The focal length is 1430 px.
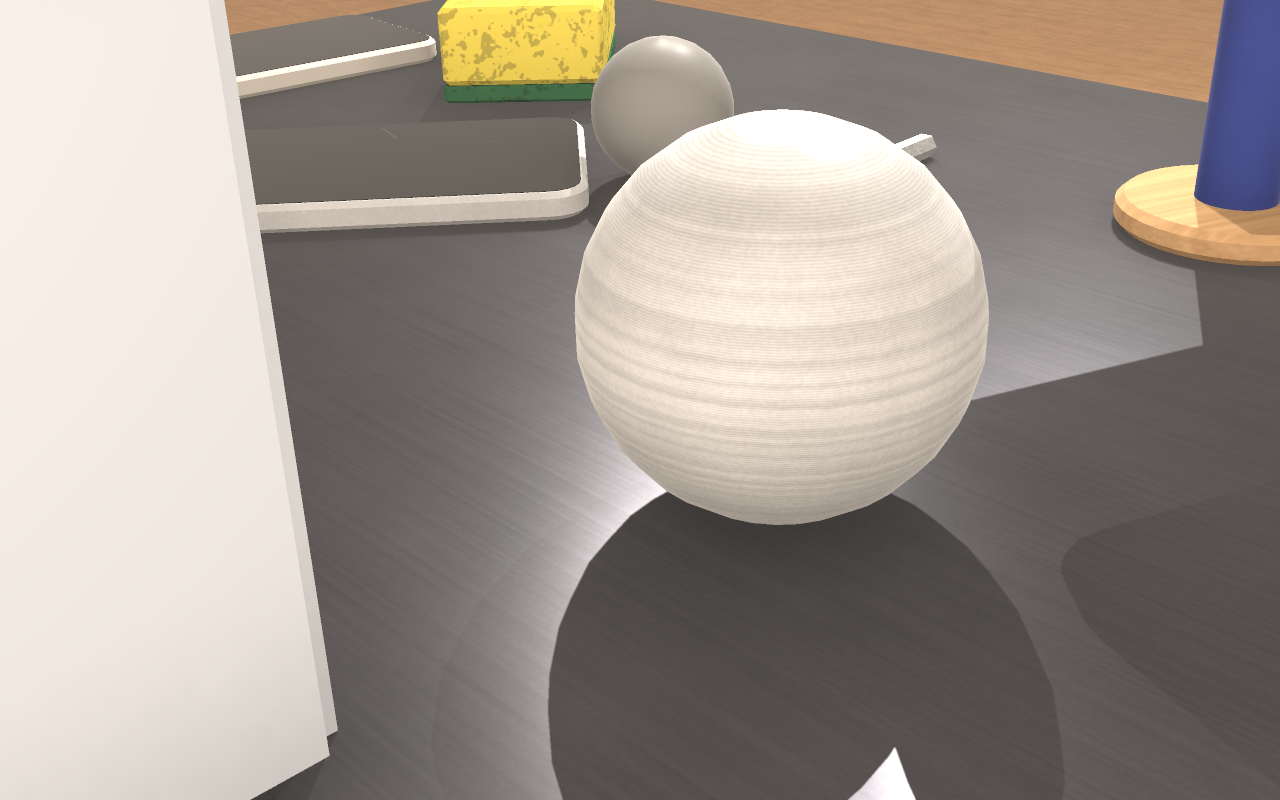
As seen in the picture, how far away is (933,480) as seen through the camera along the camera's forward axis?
262mm

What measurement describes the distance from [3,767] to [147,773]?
18 mm

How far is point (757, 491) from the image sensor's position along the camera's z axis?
0.22 m

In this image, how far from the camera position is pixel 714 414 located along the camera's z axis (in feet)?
0.70

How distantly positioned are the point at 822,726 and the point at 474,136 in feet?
0.91

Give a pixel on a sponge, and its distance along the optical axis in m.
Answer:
(524, 49), 0.494 m

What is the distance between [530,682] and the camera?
0.21m

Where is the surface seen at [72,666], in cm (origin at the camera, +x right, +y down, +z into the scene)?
(-6.3, 2.9, 15.8)

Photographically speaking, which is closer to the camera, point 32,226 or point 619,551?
point 32,226

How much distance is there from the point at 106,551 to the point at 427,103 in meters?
0.37

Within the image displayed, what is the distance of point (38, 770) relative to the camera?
15.9 centimetres

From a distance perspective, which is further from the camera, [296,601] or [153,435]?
[296,601]

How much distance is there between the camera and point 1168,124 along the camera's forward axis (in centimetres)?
45.8

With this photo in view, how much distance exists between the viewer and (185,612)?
0.543ft

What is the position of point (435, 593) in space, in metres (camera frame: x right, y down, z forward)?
(-0.033, 0.032, 0.233)

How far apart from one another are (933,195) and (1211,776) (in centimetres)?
9.3

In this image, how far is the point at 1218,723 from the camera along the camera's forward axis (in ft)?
0.66

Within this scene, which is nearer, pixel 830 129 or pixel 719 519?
pixel 830 129
